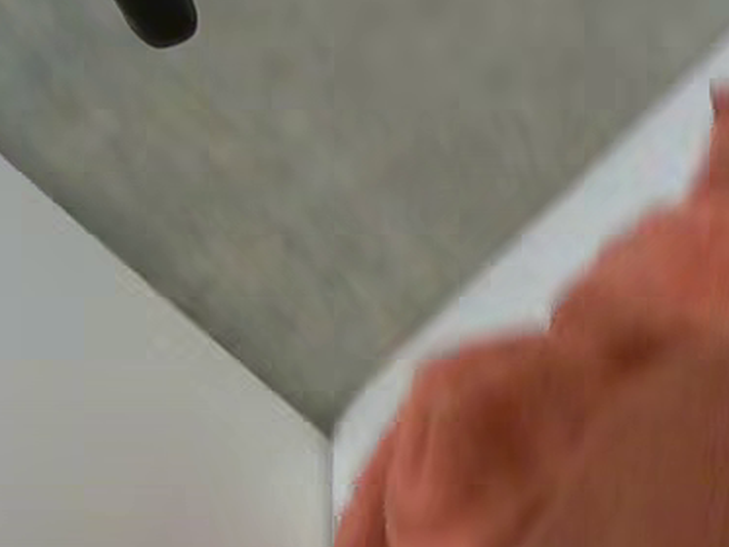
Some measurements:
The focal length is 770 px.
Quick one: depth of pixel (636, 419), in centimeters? About 19.7 centimeters
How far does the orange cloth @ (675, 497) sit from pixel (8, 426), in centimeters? About 28.5 centimeters
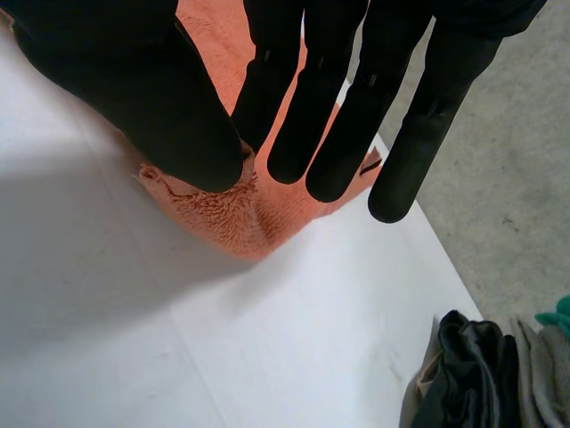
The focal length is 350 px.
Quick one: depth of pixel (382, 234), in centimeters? About 38.7 centimeters
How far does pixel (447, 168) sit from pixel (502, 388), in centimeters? About 39.4 centimeters
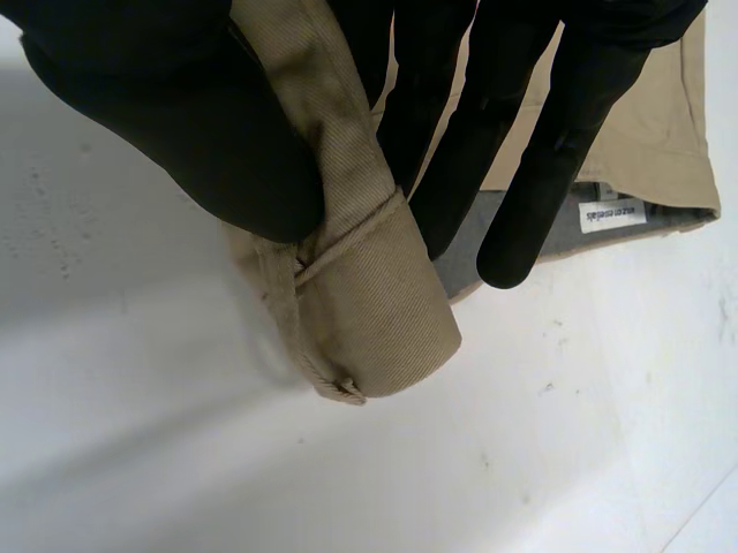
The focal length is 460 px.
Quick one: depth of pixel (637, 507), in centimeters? About 26.8 centimeters
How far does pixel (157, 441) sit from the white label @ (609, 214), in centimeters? About 26.7 centimeters
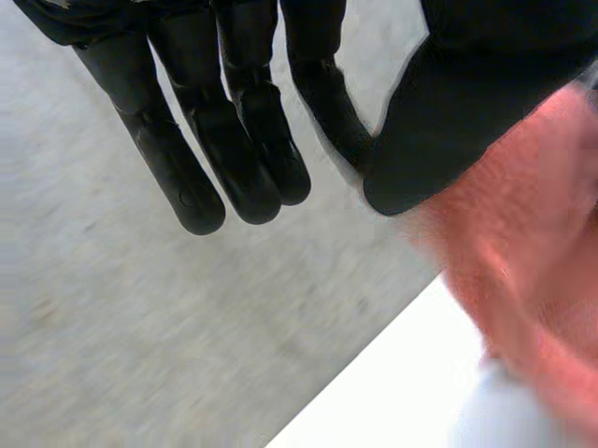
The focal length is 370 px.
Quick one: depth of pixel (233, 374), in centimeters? About 65.5 centimeters
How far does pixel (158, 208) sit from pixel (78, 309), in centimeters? About 20.7 centimeters
